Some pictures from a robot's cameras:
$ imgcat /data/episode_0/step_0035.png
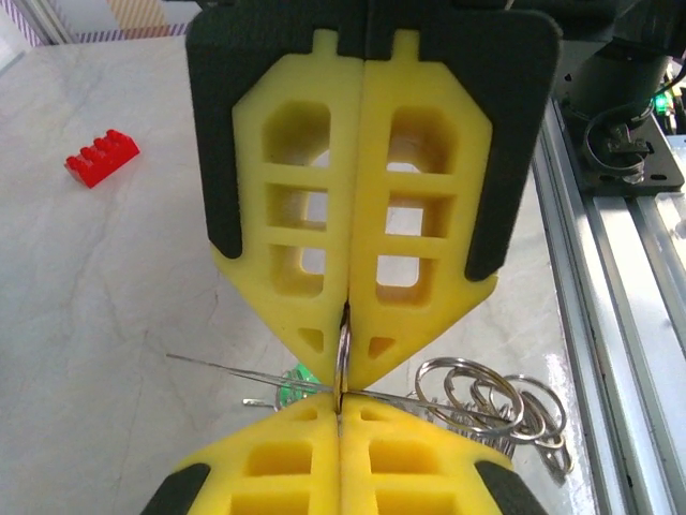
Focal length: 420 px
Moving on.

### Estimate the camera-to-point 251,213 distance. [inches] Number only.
2.8

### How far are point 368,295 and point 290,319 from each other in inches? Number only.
0.6

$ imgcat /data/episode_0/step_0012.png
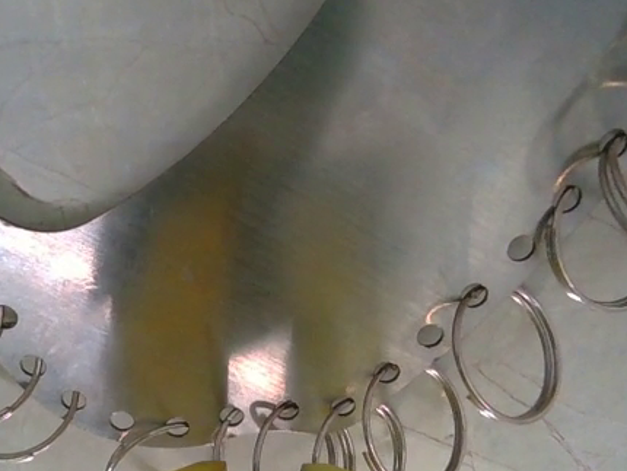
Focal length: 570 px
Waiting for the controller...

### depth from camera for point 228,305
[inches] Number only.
3.7

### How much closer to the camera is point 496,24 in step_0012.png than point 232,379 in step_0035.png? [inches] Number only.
7.3

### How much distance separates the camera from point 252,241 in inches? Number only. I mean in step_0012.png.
3.6

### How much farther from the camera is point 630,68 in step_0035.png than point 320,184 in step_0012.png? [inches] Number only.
8.7

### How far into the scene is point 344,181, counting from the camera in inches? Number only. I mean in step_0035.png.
2.6

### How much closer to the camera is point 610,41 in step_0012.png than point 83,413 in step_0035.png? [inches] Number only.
7.1

